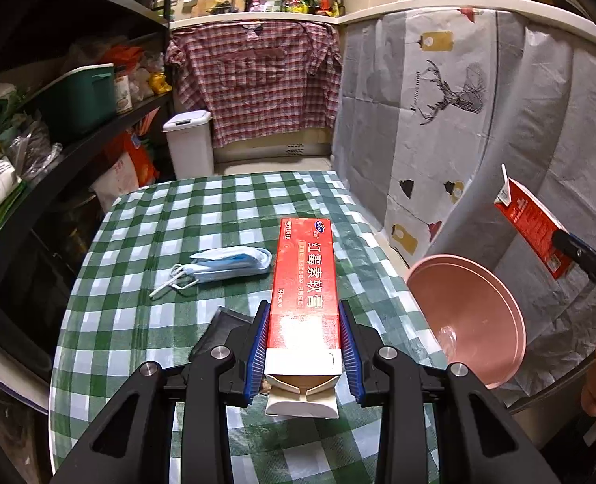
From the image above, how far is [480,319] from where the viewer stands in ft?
1.179

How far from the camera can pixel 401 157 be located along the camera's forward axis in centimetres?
66.1

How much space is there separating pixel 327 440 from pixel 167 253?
0.300 meters

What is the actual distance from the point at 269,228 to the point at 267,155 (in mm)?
1045

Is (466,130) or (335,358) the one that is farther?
(466,130)

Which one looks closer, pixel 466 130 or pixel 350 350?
pixel 350 350

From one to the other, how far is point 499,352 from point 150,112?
1.180 metres

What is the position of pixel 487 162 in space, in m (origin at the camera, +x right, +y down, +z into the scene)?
(0.365, -0.157, 0.345)

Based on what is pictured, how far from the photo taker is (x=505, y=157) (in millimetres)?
302

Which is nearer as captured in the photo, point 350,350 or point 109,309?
point 350,350

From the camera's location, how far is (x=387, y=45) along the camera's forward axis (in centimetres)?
55.4

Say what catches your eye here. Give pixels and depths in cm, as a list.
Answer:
- table (155, 265): 29.1 cm
- red carton (305, 281): 12.5 cm
- red plaid shirt (257, 76): 93.5 cm
- stag (453, 96): 40.5 cm

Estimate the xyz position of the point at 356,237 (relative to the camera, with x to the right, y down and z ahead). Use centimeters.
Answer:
(8.5, -0.7, 34.8)

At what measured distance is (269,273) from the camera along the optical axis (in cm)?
29.5

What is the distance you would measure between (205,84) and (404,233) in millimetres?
1051

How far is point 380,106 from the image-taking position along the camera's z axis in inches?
27.50

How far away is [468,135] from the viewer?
0.410m

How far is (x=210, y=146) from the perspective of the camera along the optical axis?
1009 mm
